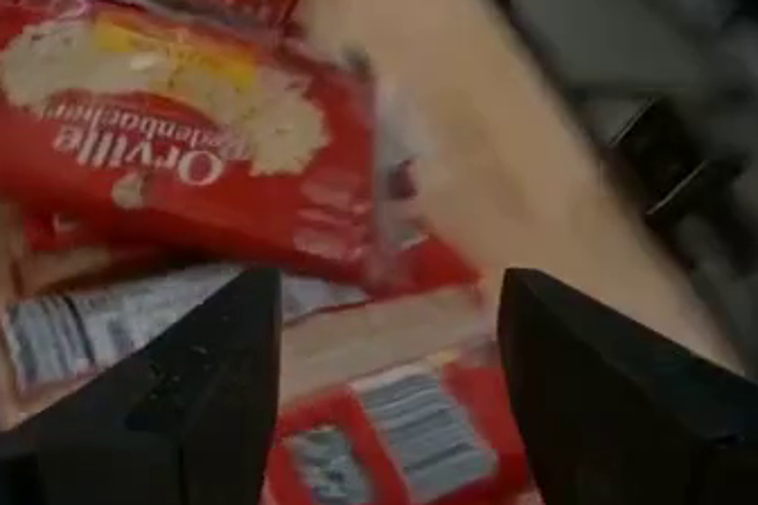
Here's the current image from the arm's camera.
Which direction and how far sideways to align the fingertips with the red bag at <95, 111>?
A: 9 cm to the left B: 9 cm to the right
A

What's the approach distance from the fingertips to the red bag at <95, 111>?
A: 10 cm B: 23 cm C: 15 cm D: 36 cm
C

